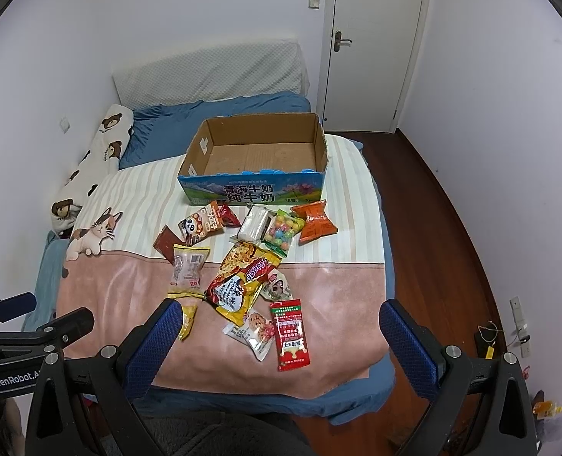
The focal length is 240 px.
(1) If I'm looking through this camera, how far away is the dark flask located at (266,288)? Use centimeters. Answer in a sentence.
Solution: The camera can't see the dark flask from here.
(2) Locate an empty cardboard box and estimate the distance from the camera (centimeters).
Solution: (252,191), 54 cm
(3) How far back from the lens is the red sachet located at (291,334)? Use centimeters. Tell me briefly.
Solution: Maybe 41 cm.
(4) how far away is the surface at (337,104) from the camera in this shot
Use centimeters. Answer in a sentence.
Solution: That's 182 cm.
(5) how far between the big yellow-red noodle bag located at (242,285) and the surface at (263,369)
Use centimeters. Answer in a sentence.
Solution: It's about 17 cm.
